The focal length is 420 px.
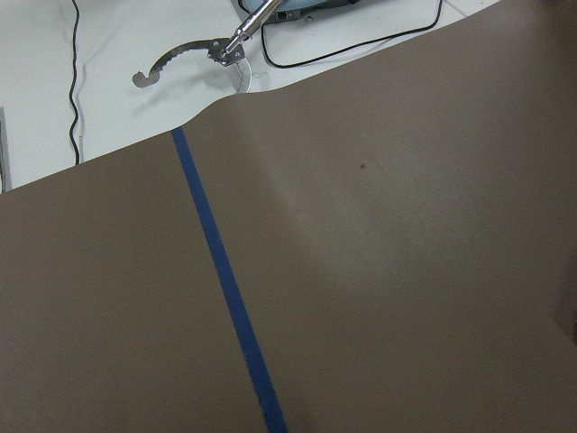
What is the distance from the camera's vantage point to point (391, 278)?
0.258 m

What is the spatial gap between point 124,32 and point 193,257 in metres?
0.551

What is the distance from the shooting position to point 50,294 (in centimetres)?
28.8

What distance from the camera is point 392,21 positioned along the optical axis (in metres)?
0.592

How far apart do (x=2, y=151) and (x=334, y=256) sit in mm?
509

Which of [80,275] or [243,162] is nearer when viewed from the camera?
[80,275]

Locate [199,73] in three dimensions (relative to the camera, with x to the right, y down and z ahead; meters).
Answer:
(-0.125, -0.203, 0.586)

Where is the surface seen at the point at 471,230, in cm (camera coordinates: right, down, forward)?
(11.7, 0.7, 26.9)

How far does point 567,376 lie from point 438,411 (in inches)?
2.70

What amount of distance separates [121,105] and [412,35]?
16.06 inches

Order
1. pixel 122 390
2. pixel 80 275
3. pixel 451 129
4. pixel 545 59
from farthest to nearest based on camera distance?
pixel 545 59 > pixel 451 129 > pixel 80 275 > pixel 122 390

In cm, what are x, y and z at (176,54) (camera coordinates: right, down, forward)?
(-14.9, -21.7, 55.3)

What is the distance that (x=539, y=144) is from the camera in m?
0.299

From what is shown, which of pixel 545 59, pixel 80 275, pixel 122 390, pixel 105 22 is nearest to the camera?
pixel 122 390

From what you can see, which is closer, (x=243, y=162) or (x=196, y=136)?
(x=243, y=162)

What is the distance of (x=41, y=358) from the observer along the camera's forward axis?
0.262 m

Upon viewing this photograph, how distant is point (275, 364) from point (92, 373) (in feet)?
0.367

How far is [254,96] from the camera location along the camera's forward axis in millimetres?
372

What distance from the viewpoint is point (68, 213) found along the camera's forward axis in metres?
0.328

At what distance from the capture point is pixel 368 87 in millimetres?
361

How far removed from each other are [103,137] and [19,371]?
0.352 meters

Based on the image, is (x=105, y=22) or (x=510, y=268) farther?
(x=105, y=22)

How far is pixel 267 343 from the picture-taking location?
247mm
